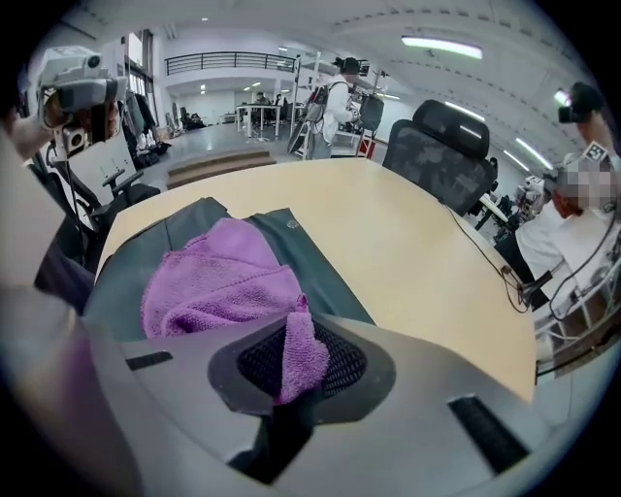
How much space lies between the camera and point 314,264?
0.190 meters

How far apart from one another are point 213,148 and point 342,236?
363.0 cm

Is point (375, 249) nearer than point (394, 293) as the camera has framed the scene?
No

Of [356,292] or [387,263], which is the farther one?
[387,263]

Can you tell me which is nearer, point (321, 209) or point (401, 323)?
point (401, 323)

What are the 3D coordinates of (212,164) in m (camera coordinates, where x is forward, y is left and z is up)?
(2.022, 1.611, 1.341)

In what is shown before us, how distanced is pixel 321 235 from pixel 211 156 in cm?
296.2

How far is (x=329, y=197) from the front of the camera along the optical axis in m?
0.334

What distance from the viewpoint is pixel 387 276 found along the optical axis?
20.3 centimetres

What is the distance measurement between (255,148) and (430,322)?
326.1 cm

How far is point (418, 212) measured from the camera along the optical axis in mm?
367

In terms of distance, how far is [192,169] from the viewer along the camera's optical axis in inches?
74.75

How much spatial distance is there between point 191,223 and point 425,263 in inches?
15.52

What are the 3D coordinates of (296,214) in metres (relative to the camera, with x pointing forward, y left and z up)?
(0.275, 0.023, 0.058)

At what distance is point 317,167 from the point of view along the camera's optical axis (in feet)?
1.537

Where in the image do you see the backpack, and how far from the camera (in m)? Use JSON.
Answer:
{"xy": [325, 286], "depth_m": 0.170}

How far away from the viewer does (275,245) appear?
20.1 centimetres

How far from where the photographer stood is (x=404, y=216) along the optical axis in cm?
33.0
